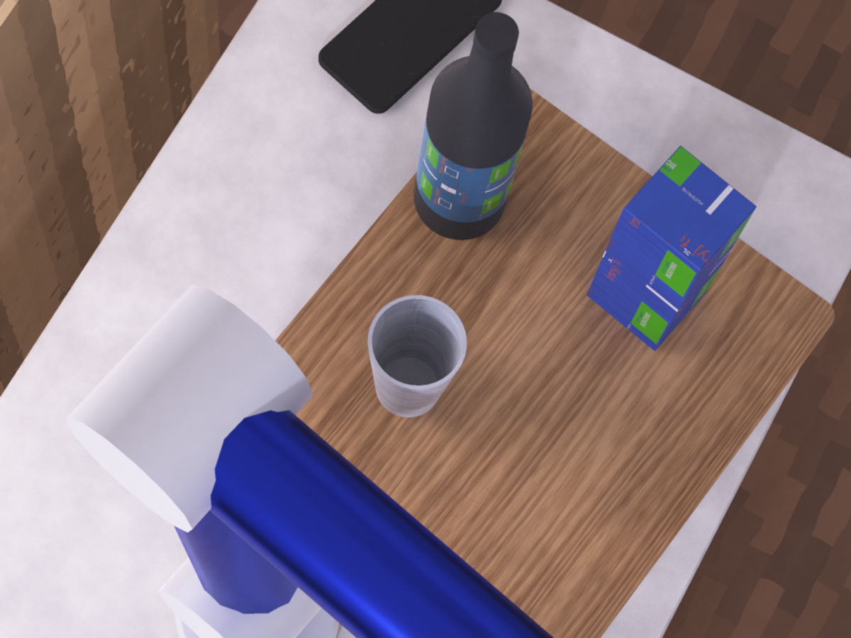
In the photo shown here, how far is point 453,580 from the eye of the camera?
3.764ft

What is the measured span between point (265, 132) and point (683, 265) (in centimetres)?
39.4

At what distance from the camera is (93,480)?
1.637m

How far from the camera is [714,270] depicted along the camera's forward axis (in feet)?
5.344

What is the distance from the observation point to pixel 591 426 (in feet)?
5.504

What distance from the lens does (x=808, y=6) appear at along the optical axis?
2.547 m

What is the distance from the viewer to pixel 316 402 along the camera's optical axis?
1668mm

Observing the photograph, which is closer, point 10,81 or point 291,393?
point 291,393

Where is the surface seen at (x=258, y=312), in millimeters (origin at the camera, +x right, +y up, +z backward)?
(-133, 5, -1689)

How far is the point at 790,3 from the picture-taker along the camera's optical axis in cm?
254.7

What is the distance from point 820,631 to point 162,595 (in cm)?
104.2

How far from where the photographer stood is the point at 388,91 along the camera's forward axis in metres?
1.750

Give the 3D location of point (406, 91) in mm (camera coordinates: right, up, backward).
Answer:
(-16, 188, -1756)

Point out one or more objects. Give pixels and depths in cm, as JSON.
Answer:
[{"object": "bottle", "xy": [474, 135], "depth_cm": 153.5}, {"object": "cup", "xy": [415, 353], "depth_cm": 167.3}]

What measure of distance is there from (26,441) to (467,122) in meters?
0.429

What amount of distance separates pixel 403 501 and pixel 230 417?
1.700 ft

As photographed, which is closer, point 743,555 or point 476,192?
point 476,192

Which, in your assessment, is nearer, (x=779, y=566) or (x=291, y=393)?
(x=291, y=393)
